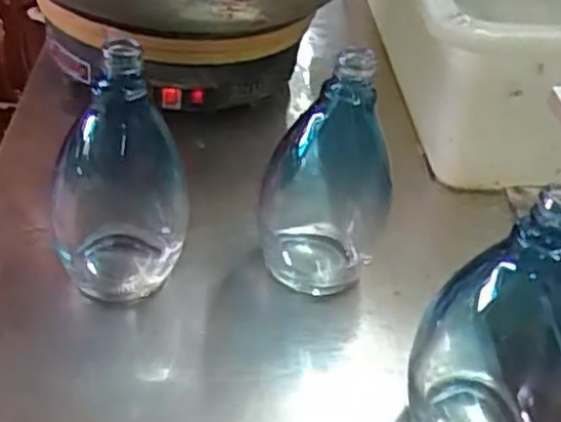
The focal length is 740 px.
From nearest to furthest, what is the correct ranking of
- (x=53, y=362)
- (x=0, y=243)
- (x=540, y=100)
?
(x=53, y=362) < (x=0, y=243) < (x=540, y=100)

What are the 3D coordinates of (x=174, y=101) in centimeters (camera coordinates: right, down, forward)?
(-8.0, -8.2, 55.0)

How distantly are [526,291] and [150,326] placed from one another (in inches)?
7.76

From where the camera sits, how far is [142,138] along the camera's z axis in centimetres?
39.1

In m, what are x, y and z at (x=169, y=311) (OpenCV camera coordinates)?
(-0.063, 0.056, 0.421)

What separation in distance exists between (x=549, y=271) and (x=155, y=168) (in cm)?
21.1

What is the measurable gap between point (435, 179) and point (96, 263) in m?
0.276

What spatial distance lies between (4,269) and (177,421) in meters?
0.149

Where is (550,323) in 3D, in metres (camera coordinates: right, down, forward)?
(0.116, 0.048, 0.331)

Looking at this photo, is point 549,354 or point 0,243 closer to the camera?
point 549,354

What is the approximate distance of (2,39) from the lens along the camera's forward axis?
1.083 meters

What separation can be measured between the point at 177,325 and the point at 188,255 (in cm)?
5.8

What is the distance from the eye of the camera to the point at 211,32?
1.683ft

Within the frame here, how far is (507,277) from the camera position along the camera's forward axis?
1.064 ft

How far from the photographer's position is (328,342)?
42.2 cm

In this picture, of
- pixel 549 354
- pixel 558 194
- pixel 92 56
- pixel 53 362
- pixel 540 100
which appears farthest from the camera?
pixel 92 56

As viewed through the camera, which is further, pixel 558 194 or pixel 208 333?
pixel 208 333

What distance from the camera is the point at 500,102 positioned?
50.6 centimetres

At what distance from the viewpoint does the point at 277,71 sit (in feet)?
1.992

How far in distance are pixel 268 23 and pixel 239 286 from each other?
198 millimetres

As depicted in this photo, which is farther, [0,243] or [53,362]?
[0,243]

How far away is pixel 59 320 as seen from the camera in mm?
414

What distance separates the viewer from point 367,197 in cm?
47.8
